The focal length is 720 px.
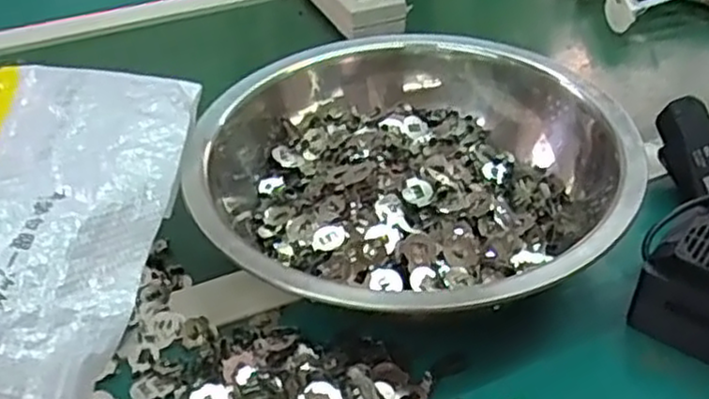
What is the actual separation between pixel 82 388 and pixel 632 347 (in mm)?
281

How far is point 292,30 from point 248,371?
1.429 ft

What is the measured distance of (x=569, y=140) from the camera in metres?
0.472

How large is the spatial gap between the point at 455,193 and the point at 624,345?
127 millimetres

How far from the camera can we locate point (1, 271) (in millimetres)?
297

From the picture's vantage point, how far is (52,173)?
1.148 ft

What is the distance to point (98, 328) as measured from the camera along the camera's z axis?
0.302 metres

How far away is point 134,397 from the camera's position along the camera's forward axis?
38.2 centimetres

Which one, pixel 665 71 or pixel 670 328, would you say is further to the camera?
pixel 665 71

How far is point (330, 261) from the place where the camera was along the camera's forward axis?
38.4 cm

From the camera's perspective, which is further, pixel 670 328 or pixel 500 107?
pixel 500 107

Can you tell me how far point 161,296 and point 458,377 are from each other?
0.186 m

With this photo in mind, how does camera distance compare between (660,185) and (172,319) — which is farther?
(660,185)

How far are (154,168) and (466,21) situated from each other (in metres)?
0.616

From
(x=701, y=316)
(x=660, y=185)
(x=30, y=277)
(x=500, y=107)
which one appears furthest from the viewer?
(x=660, y=185)

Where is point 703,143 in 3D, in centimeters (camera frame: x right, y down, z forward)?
(22.9, -3.7, 46.0)

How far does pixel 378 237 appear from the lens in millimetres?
383

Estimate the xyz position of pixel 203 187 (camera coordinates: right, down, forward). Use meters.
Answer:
(-0.082, -0.006, 0.402)

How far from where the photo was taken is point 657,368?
374 mm

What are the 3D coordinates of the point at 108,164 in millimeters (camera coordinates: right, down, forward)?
(-116, -16, 348)

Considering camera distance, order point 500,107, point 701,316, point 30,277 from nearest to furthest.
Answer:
point 30,277 < point 701,316 < point 500,107

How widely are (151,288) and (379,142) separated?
0.552 ft

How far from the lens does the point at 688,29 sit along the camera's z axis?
77.7 centimetres
